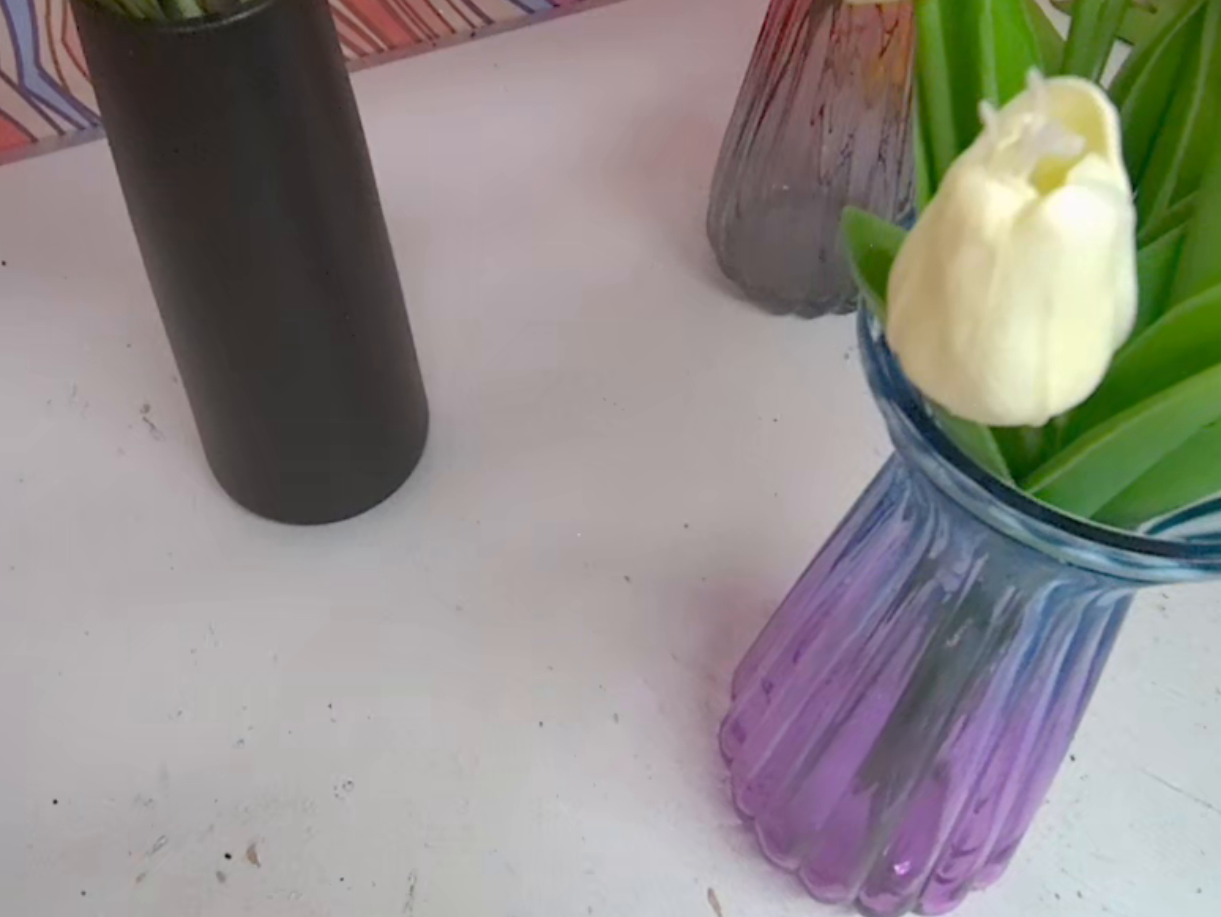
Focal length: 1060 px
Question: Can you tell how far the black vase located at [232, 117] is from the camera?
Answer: Approx. 31 cm

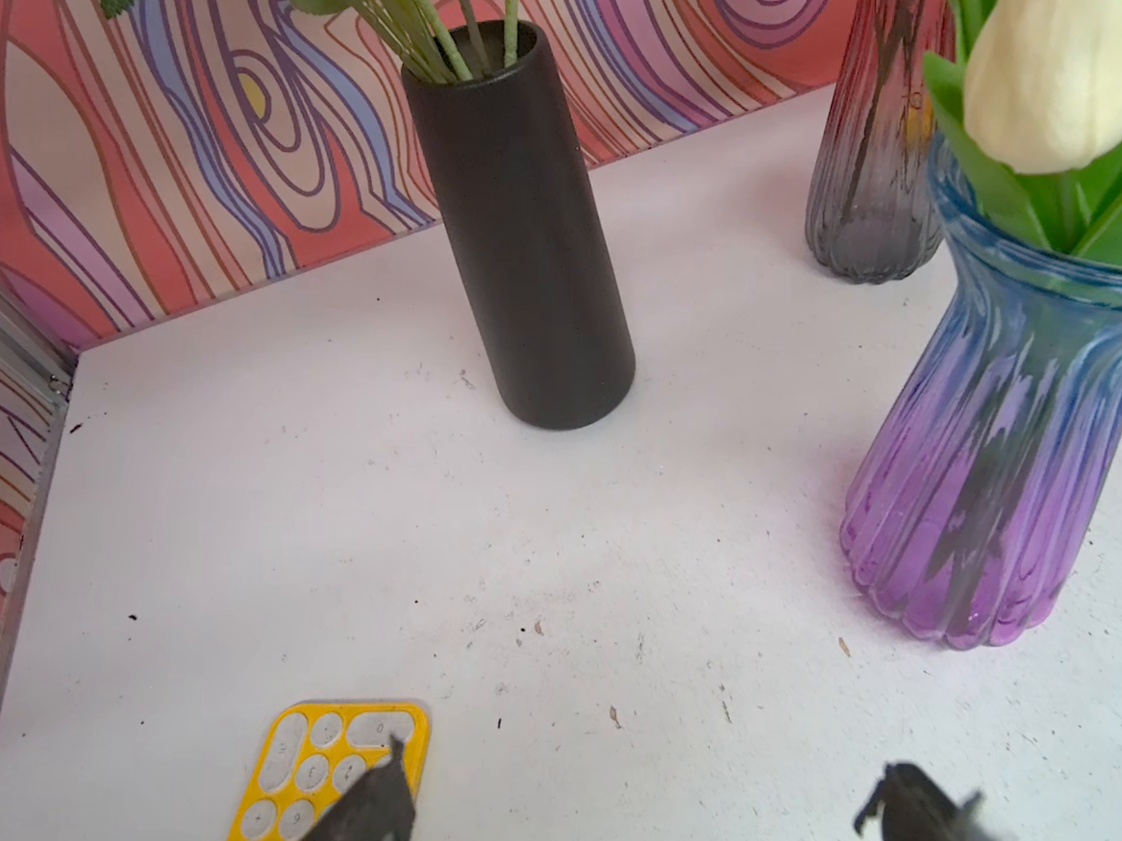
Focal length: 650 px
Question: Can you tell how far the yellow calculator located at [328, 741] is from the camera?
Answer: Approx. 33 cm

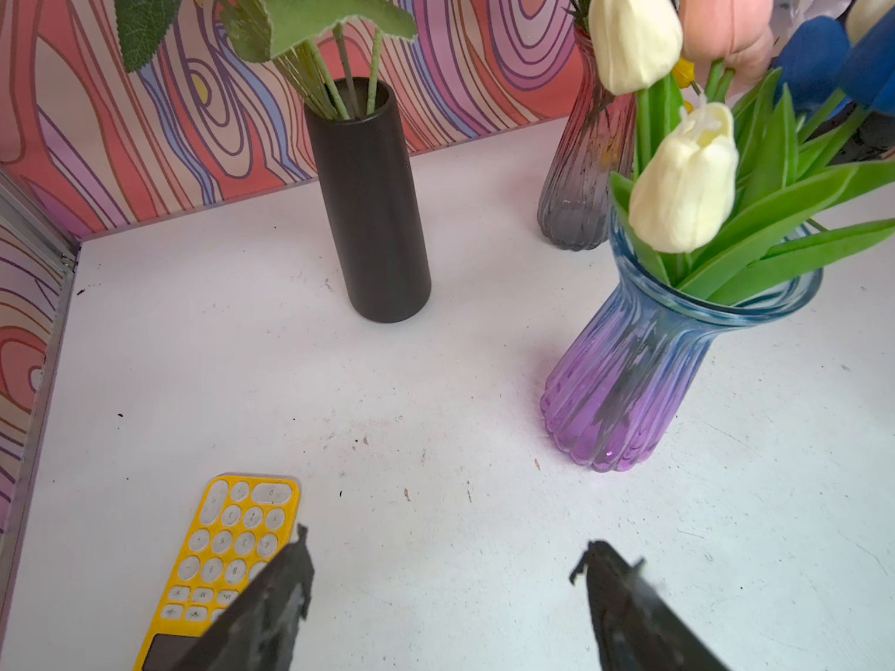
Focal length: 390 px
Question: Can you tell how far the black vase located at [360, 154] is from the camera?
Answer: Approx. 30 cm

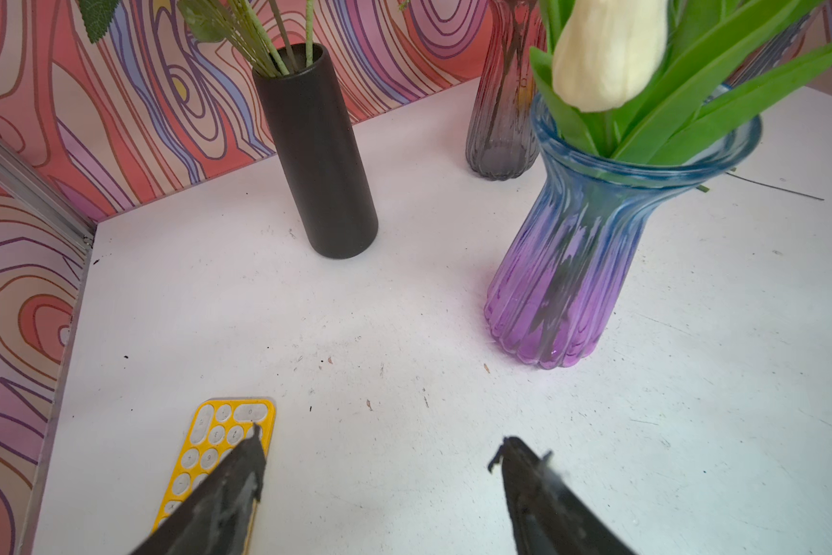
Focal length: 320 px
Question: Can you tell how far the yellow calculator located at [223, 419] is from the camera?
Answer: Approx. 33 cm

